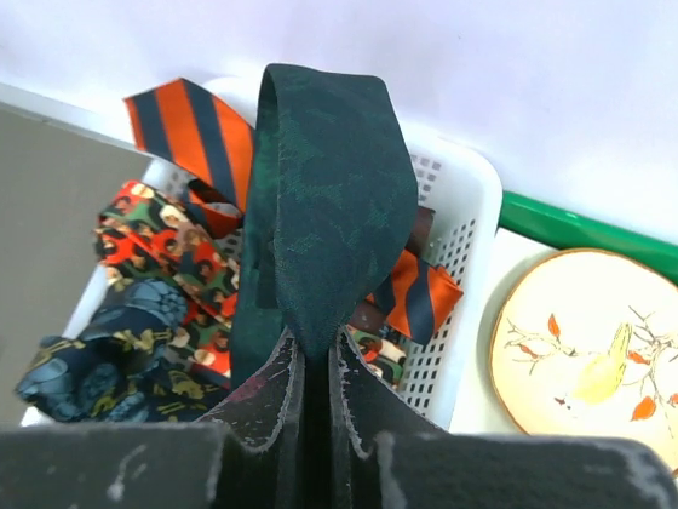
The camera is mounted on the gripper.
Q: Tell me how far into the scene pixel <201, 152> sits, measured from the camera. Round it. Use a full sentence.
A: From the lens, pixel <201, 152> is about 0.36 metres away.
Q: What depth would a depth sensor at the camera report for pixel <139, 90>? Round it. Use a full sentence.
A: From the viewpoint of this photo, pixel <139, 90> is 0.45 metres away.
Q: For this image, is the camera closer to pixel <276, 39> or not, when compared with pixel <639, 387>? (yes/no)
A: yes
Q: Estimate the camera's range to pixel <427, 332>. Round it. Use a full sentence.
A: The z-distance from the camera to pixel <427, 332> is 0.33 metres.
Q: Tell me the distance from the viewpoint to pixel <164, 222>. Round it. Use a full sentence.
A: Pixel <164, 222> is at a depth of 0.35 metres.
Q: What's the camera depth reading for pixel <580, 428>? Round it. Use a full sentence.
A: The camera sees pixel <580, 428> at a depth of 0.40 metres.
Q: Between pixel <164, 222> and pixel <580, 428>, what's the distance? Round it. Use a full sentence.
A: The real-world distance between pixel <164, 222> and pixel <580, 428> is approximately 0.38 metres.
